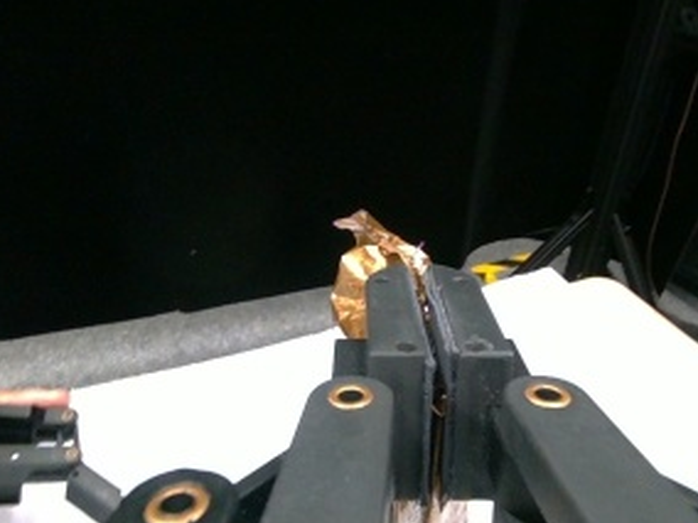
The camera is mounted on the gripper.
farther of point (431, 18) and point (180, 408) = point (431, 18)
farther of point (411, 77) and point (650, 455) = point (411, 77)
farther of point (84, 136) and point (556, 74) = point (556, 74)
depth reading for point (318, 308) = 1.407 m
